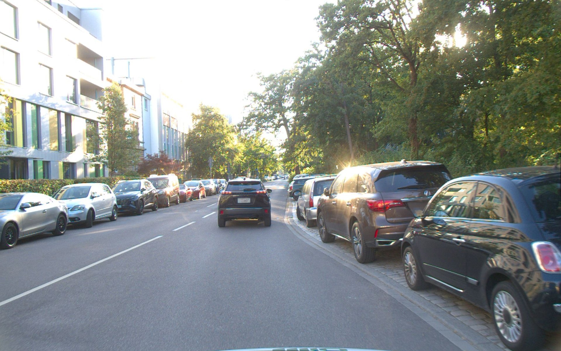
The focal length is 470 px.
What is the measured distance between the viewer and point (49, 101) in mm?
34806

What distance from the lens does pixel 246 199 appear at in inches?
584

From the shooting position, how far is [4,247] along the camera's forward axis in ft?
39.0

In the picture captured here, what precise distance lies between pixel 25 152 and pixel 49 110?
4.70m

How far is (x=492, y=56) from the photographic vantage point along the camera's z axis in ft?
43.5

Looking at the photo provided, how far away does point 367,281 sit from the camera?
7.04 meters

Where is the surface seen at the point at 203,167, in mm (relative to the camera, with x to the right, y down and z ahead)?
(-12976, -789, 75399)

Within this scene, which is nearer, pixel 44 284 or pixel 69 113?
pixel 44 284

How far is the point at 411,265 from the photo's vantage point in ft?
21.1

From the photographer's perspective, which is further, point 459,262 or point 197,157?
point 197,157

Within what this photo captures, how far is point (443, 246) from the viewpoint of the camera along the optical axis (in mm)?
5302

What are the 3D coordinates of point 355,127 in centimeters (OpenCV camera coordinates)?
(532, -323, 3576)

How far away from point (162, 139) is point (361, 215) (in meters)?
60.0

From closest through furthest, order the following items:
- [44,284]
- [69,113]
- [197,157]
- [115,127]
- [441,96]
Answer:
[44,284] → [441,96] → [69,113] → [115,127] → [197,157]

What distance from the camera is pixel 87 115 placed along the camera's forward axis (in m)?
41.2

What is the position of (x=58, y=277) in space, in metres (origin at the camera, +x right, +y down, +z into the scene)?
(-3.75, 1.65, 7.82)

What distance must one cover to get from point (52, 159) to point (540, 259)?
36.9 meters

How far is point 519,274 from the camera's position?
3939mm

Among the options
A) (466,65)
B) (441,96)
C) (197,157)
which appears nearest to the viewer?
(466,65)

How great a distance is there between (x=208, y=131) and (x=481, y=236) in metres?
71.8

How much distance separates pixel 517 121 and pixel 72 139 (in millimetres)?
35995

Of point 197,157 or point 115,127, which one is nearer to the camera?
point 115,127

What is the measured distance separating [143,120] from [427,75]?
168ft
